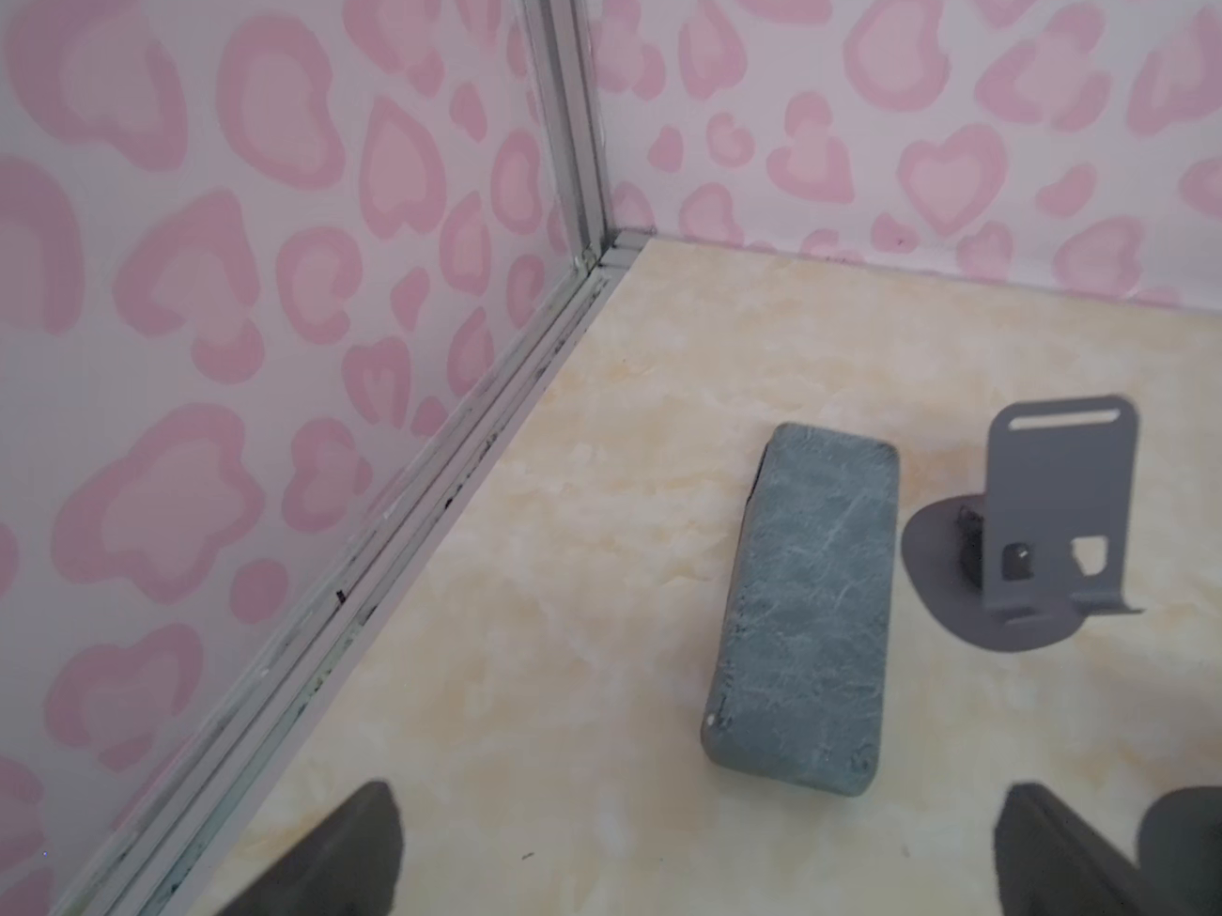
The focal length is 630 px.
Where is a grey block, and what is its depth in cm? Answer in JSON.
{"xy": [791, 723], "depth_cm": 23.7}
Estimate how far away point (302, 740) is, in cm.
27.8
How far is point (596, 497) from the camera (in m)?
0.355
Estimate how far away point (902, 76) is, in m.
0.428
